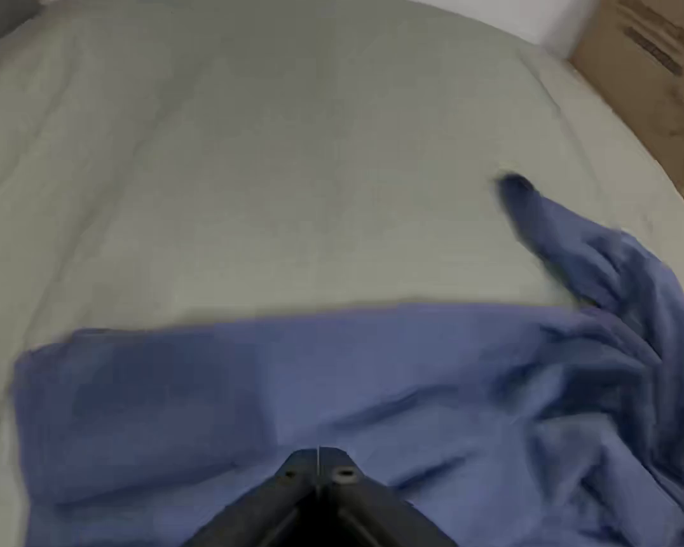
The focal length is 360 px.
the point at <505, 40> distance to camera = 75.8 cm
measured depth of the point at <378, 255> = 23.3 cm
distance from the point at <623, 264> to the point at <72, 32> = 83.9 cm
the point at <342, 153> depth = 28.8 cm
estimated 3D distance, the point at <321, 432> to the point at <505, 40> = 100.5 cm
the point at <321, 432> camera distance = 16.4 cm
the point at <342, 153> to the point at <378, 255> straight line = 10.6 cm
farther one between the point at <72, 32> and the point at <166, 261> = The point at <72, 32>
